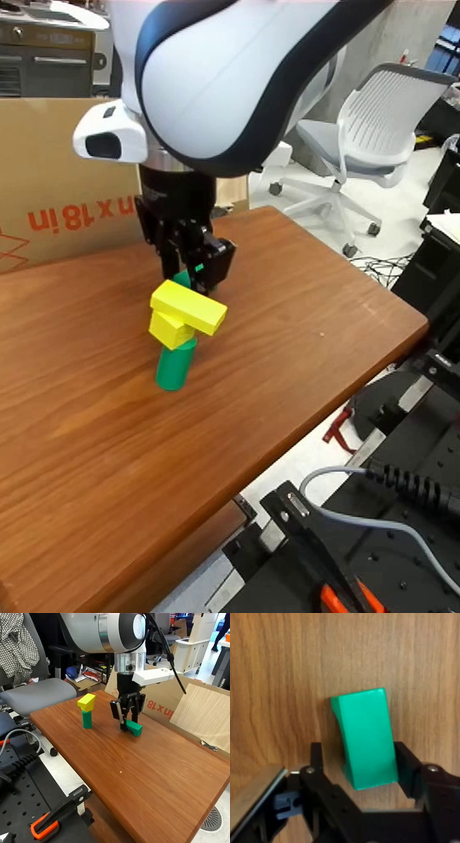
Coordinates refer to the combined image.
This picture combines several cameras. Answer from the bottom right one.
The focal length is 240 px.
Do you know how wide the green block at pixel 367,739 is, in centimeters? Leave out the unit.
3.3
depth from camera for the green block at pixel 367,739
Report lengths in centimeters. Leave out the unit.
15.7
